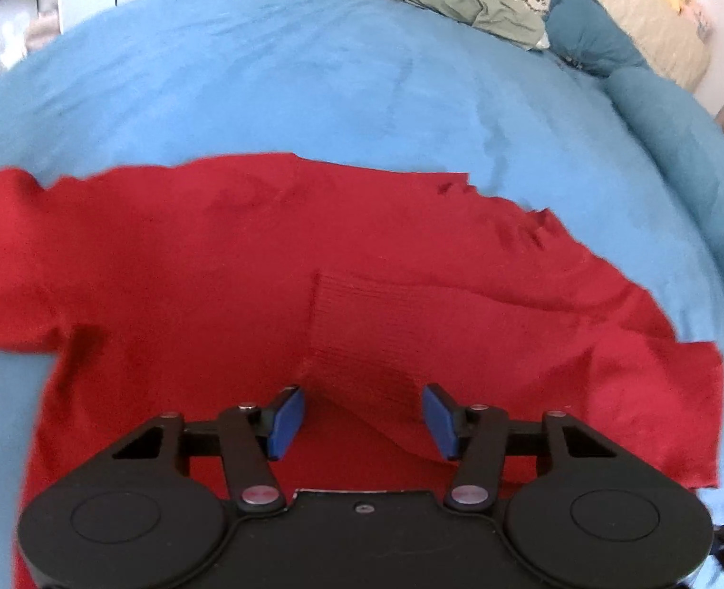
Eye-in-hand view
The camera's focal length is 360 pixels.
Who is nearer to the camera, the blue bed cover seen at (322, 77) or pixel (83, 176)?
pixel (83, 176)
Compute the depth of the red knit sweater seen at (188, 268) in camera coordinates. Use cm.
16
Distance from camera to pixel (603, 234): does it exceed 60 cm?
No
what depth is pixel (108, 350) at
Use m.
0.13
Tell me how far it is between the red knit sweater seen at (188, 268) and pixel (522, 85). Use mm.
606
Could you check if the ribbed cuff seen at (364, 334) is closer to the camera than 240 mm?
Yes
